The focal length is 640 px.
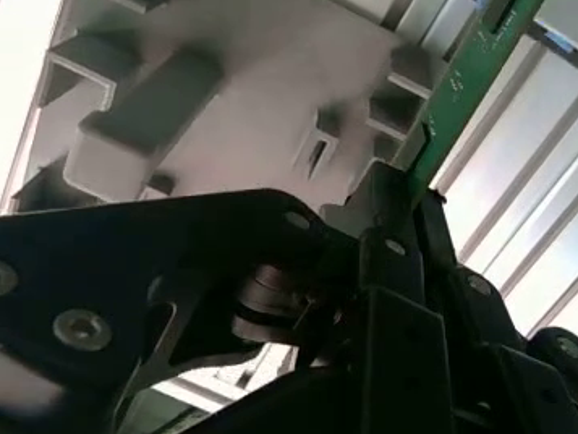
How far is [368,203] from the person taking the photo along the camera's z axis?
0.475ft

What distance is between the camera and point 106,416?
7.5 cm

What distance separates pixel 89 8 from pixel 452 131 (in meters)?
0.274

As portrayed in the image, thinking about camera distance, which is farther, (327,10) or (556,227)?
(556,227)

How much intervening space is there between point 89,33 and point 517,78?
239mm

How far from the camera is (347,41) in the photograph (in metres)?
0.354

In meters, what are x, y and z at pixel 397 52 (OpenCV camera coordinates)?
(0.059, -0.089, 0.348)

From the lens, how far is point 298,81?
368 millimetres

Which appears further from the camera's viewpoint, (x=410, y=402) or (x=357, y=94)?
(x=357, y=94)

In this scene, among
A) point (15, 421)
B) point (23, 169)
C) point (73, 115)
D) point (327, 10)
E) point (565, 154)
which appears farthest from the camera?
point (23, 169)

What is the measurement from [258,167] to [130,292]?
313mm

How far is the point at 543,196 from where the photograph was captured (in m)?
0.387

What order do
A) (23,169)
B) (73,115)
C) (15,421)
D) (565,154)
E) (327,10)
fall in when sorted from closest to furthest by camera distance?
(15,421)
(327,10)
(565,154)
(73,115)
(23,169)

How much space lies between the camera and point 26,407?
7.3 cm

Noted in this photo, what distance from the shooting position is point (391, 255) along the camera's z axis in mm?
118

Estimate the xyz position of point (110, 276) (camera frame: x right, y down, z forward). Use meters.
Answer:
(-0.023, 0.008, 0.087)

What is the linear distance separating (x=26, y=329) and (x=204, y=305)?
0.124 ft

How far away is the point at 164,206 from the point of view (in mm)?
105

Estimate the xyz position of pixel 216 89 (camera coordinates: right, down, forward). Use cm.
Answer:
(-3.9, -7.0, 36.3)

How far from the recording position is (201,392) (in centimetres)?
50.0

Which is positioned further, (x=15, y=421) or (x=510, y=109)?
(x=510, y=109)

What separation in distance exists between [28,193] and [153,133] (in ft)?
0.571

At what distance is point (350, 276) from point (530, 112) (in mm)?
285
